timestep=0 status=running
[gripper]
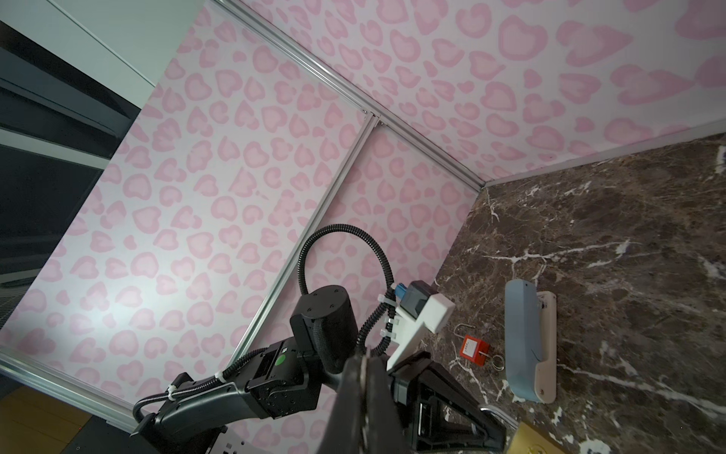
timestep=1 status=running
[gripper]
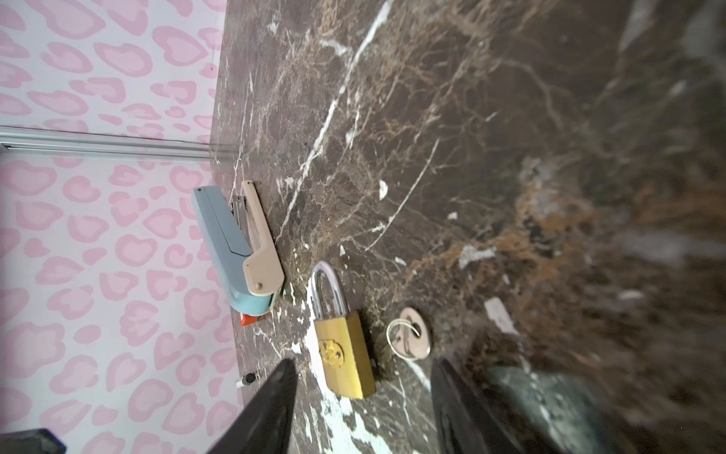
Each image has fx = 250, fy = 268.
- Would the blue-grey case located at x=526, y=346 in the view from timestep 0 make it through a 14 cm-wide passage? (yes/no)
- Yes
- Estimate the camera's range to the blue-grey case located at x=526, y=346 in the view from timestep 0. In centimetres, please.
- Its depth is about 34.1 cm.
